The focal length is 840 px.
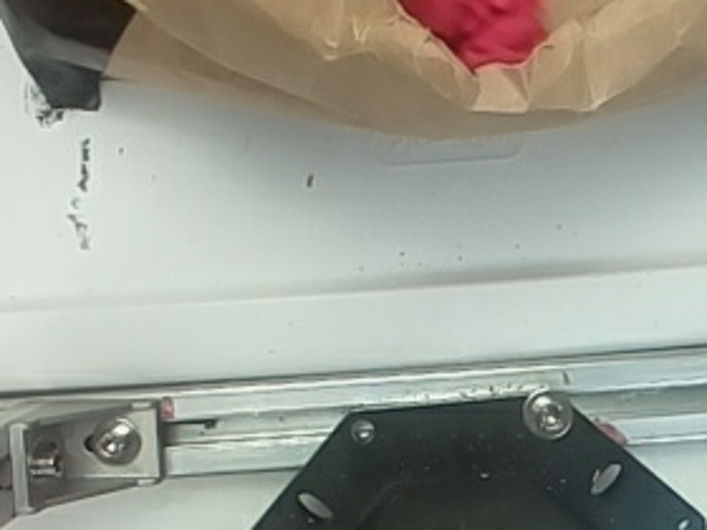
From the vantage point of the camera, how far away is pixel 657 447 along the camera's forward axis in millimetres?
271

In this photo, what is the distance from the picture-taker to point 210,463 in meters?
0.275

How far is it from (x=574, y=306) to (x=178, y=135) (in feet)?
0.470

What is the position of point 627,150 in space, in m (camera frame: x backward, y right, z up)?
(-0.276, 0.091, 0.038)

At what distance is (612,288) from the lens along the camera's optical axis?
0.273 m

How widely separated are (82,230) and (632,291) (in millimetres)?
184

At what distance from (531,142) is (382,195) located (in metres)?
0.052

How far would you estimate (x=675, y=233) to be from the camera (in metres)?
0.274

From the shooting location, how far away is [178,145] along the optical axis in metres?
0.280

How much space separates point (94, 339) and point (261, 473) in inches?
2.81

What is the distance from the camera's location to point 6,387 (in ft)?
0.912

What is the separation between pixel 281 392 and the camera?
0.275m

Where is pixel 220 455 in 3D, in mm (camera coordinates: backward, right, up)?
(-275, -44, -63)

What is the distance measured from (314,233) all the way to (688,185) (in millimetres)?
125

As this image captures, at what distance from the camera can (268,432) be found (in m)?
0.274

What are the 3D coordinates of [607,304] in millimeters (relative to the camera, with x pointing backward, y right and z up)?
(-273, 84, -13)

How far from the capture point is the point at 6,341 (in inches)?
10.97

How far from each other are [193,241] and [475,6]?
0.117m
